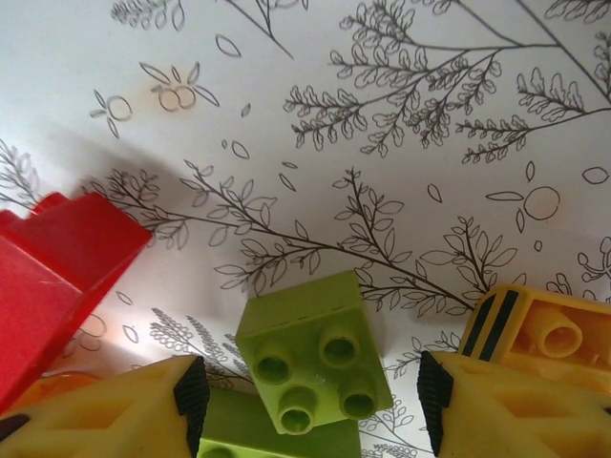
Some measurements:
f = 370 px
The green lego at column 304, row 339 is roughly 3.0 centimetres across.
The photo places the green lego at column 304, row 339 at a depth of 8.8 centimetres.
